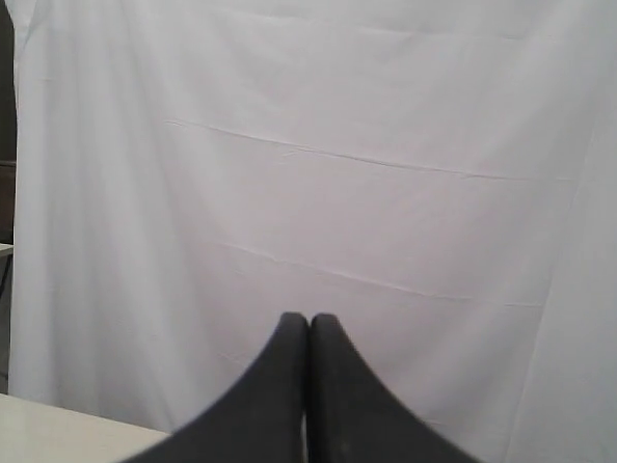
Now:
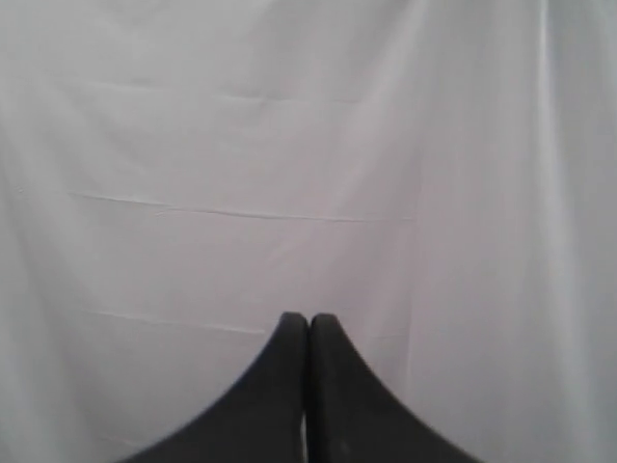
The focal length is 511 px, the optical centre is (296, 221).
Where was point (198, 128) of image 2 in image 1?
[337, 64]
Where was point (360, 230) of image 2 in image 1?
[505, 190]
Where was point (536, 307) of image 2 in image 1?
out of view
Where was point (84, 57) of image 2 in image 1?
out of view
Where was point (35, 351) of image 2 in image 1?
[171, 270]
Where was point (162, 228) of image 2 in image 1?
[291, 168]
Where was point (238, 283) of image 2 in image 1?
[362, 231]
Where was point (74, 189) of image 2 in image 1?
[210, 122]
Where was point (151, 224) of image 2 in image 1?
[280, 163]
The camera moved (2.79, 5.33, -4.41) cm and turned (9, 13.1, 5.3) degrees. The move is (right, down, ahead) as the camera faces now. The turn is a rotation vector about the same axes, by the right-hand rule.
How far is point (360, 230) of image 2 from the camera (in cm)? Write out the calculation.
Same point in image 1: (505, 190)
Lens distortion: small
Without the rotation = (505, 190) rotated by (-9, -13.1, -5.3) degrees = (378, 257)
Shift in y = 257 - 230 = 27 px
Pixels from centre = 257 - 221 = 36 px
Depth = (focal length × move down - pixels from centre × move ahead) / shift = (511 × 5.33 - 36 × (-4.41)) / 27 = (2723.63 - (-158.76)) / 27 = 2882.39 / 27 = 106.8 cm
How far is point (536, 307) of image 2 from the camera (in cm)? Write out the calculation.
Same point in image 1: out of view, so can't triangulate
Depth by eye ≈ 103.8 cm
